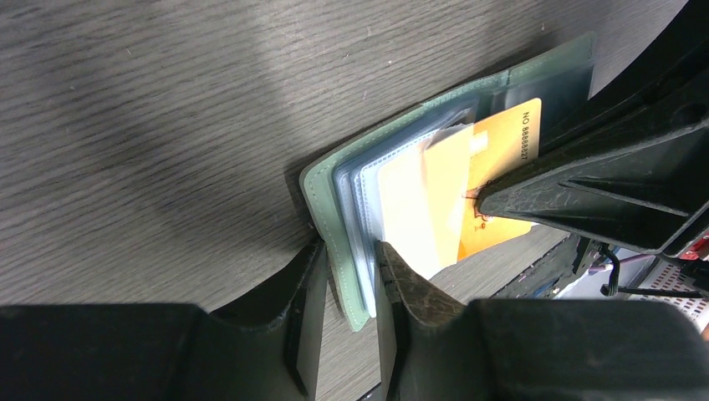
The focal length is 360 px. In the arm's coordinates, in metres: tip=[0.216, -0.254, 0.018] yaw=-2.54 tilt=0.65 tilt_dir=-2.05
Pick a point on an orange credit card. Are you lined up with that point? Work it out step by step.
Orange credit card: pixel (502, 151)
Where the gripper would land if lowered vertically: (346, 245)
Offset right in the picture ≈ 0.071 m
Offset up in the picture ≈ 0.030 m
Picture right, in the arm's axes = (cos(yaw), sin(yaw)) = (cos(-2.54), sin(-2.54)) = (-0.824, -0.566)
Picture up, in the arm's axes = (-sin(yaw), cos(yaw)) = (0.566, -0.824)
Move = offset right × picture right + offset up × picture up = 0.071 × (-0.824, -0.566) + 0.030 × (0.566, -0.824) = (-0.042, -0.065) m
New position = tip + move = (0.216, -0.254) + (-0.042, -0.065) = (0.174, -0.319) m
Distance to move = √((-0.042)² + (-0.065)²) = 0.077 m
Lined up (within 0.02 m)? 0.077 ≥ 0.02, so no
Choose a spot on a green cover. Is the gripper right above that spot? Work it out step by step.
Green cover: pixel (322, 192)
Where the gripper would land if lowered vertically: (346, 245)
Offset right in the picture ≈ -0.010 m
Offset up in the picture ≈ 0.030 m
Picture right, in the arm's axes = (cos(yaw), sin(yaw)) = (cos(-2.54), sin(-2.54)) = (-0.824, -0.566)
Picture up, in the arm's axes = (-sin(yaw), cos(yaw)) = (0.566, -0.824)
Move = offset right × picture right + offset up × picture up = -0.010 × (-0.824, -0.566) + 0.030 × (0.566, -0.824) = (0.025, -0.019) m
New position = tip + move = (0.216, -0.254) + (0.025, -0.019) = (0.241, -0.273) m
Distance to move = √(0.025² + (-0.019)²) = 0.031 m
Lined up (within 0.02 m)? 0.031 ≥ 0.02, so no
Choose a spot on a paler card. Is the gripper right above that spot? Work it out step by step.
Paler card: pixel (402, 217)
Where the gripper would land if lowered vertically: (346, 245)
Offset right in the picture ≈ 0.025 m
Offset up in the picture ≈ 0.007 m
Picture right, in the arm's axes = (cos(yaw), sin(yaw)) = (cos(-2.54), sin(-2.54)) = (-0.824, -0.566)
Picture up, in the arm's axes = (-sin(yaw), cos(yaw)) = (0.566, -0.824)
Move = offset right × picture right + offset up × picture up = 0.025 × (-0.824, -0.566) + 0.007 × (0.566, -0.824) = (-0.017, -0.020) m
New position = tip + move = (0.216, -0.254) + (-0.017, -0.020) = (0.199, -0.274) m
Distance to move = √((-0.017)² + (-0.020)²) = 0.026 m
Lined up (within 0.02 m)? 0.026 ≥ 0.02, so no
